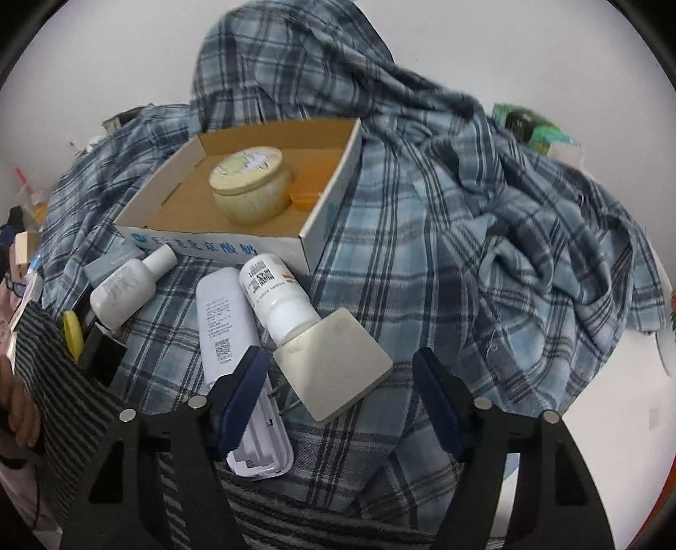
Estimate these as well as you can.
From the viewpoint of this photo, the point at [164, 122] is 305 millimeters away.
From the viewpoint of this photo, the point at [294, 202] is 218 millimeters away.
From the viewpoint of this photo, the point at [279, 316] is 140 millimeters away.
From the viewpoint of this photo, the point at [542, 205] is 155 millimeters away.
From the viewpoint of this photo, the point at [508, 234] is 154 millimeters away.
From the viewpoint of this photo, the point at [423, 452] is 111 millimeters away.
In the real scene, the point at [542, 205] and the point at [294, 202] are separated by 214 millimeters, point to point.
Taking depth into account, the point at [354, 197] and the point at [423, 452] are 207 millimeters apart.
